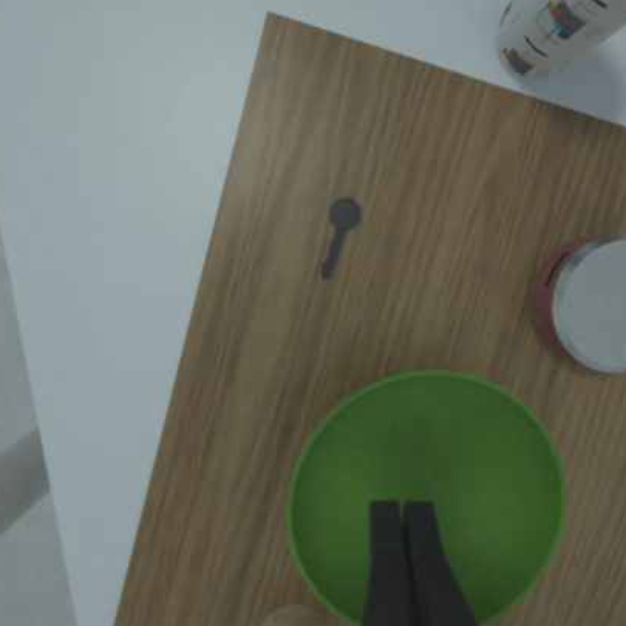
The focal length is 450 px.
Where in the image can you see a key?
[342, 224]

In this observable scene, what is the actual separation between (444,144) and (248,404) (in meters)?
0.210

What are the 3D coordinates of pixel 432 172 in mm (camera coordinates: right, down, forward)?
(77, -91, 278)

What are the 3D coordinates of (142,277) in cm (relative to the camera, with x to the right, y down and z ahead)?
(-10.6, -2.3, 28.5)

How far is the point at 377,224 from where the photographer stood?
0.282 meters

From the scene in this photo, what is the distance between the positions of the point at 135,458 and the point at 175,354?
0.073m

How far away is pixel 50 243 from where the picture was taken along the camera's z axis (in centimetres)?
28.2

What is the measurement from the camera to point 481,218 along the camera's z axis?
0.925ft

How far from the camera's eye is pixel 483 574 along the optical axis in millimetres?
286

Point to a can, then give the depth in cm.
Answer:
(608, 302), 25.5 cm

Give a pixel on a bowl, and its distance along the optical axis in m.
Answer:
(441,461), 0.299 m

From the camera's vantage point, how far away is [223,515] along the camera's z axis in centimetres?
30.5

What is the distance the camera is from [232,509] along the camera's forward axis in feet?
1.001

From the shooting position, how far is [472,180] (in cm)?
27.9

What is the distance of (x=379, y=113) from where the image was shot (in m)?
0.273

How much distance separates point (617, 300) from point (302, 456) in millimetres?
206
